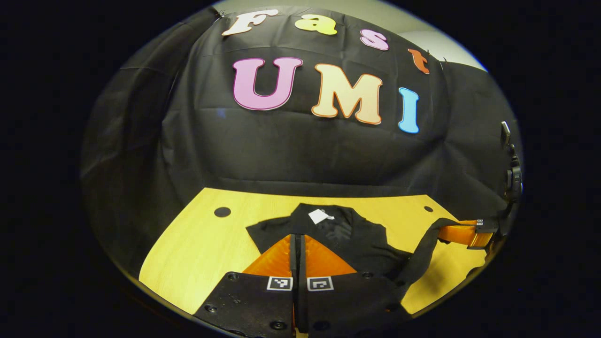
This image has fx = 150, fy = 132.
Relative to the camera, the point at (378, 137) sits at a depth of 60.6cm.
The 3D distance between the point at (381, 85) and the point at (378, 137) comes to 29.7cm.
From the lens, the point at (208, 171) is about 62.4cm away.
The camera sees the point at (381, 85) at a depth of 50.8cm.
The segment joining the point at (269, 256) and the point at (275, 91) has a length of 61.3cm.
Checking the point at (358, 183) against the point at (269, 256), the farther from the camera turns out to be the point at (358, 183).
Straight-line distance, the point at (230, 138) to the point at (358, 183): 63.5cm.
The scene depth at the point at (275, 91) is 51.6cm.
